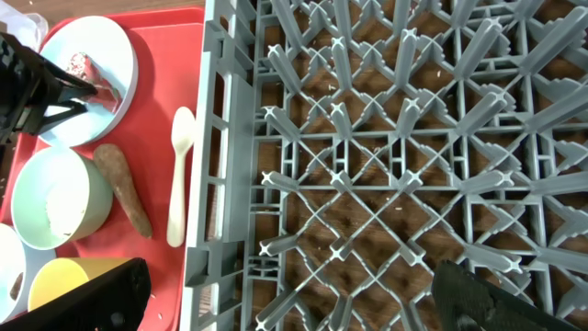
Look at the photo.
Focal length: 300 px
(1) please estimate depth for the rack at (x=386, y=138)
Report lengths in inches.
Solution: 11.3
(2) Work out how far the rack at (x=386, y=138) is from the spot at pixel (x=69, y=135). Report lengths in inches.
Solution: 16.0
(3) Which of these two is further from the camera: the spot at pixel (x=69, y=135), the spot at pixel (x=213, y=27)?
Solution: spot at pixel (x=69, y=135)
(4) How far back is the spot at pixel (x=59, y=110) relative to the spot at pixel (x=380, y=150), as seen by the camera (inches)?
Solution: 3.1
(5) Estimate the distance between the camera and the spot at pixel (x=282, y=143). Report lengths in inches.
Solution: 12.5
